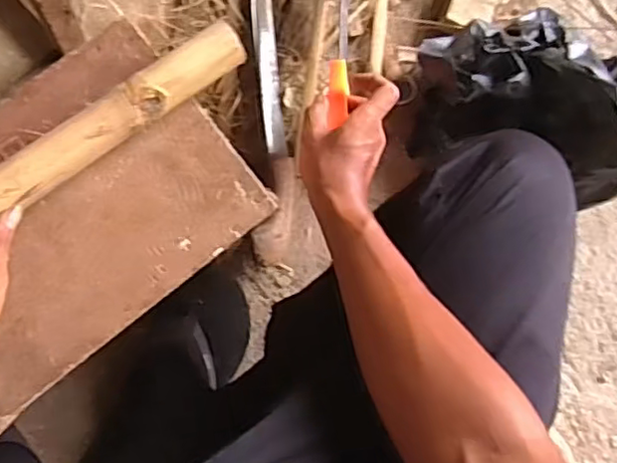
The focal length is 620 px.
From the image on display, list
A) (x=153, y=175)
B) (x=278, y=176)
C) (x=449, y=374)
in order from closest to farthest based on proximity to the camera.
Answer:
(x=449, y=374) < (x=153, y=175) < (x=278, y=176)

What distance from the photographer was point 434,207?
55.0 cm

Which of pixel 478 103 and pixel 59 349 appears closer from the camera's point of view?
pixel 59 349

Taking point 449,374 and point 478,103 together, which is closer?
point 449,374

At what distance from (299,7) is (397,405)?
529 mm

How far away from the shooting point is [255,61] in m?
0.780

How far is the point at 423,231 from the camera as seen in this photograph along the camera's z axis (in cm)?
54.3

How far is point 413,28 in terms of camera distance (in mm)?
822

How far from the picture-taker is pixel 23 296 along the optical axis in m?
0.512

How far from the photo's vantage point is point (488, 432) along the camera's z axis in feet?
1.281

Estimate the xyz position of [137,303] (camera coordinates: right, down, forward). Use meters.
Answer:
(-0.150, 0.062, 0.529)

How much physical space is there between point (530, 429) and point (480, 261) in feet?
0.518

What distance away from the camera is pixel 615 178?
27.91 inches

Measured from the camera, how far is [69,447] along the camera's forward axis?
712 millimetres

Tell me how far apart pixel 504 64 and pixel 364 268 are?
1.183ft

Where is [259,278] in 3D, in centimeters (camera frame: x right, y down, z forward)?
(-6.4, 5.7, 76.6)

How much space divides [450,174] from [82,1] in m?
0.487

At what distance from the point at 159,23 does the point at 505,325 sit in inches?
20.62

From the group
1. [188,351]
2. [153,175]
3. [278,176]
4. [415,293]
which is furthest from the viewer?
[278,176]

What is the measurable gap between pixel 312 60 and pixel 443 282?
0.376 metres

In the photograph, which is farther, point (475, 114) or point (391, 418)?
point (475, 114)

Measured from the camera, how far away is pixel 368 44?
0.798 m

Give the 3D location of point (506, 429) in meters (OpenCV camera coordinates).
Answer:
(0.113, 0.116, 0.389)
